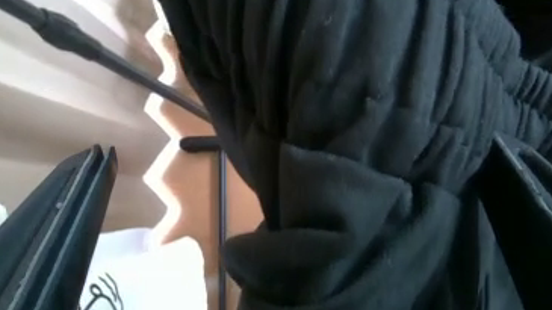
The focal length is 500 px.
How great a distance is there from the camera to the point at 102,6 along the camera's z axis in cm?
115.0

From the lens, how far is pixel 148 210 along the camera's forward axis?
1.285 m

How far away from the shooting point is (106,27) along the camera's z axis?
116.5 centimetres

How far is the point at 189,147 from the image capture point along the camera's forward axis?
136.9cm

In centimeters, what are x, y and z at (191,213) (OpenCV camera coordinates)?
(-23.3, 16.3, 135.2)

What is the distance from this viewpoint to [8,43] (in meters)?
0.866

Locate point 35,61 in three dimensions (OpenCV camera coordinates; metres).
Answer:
(-0.449, -0.175, 0.913)

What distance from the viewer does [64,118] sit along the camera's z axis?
951mm

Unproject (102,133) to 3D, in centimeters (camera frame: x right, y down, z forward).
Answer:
(-38.1, -4.7, 107.3)

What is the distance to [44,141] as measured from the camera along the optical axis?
0.924 meters

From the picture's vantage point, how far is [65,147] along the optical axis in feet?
3.223

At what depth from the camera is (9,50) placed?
2.816ft
